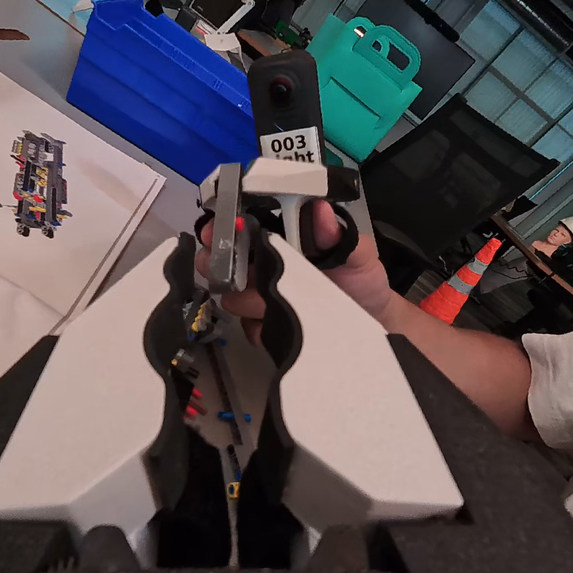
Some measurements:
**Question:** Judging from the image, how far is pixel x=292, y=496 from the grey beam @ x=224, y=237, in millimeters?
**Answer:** Just about 99 mm.

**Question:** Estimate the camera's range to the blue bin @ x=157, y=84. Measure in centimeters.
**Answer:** 45.4 cm.

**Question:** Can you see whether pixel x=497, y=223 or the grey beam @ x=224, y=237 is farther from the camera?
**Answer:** Pixel x=497, y=223.

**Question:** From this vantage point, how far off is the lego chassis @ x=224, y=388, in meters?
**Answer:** Roughly 0.304 m from the viewpoint.

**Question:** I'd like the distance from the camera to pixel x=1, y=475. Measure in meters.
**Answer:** Looks like 0.062 m.

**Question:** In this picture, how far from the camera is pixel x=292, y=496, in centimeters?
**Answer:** Somewhere near 7.3 cm.

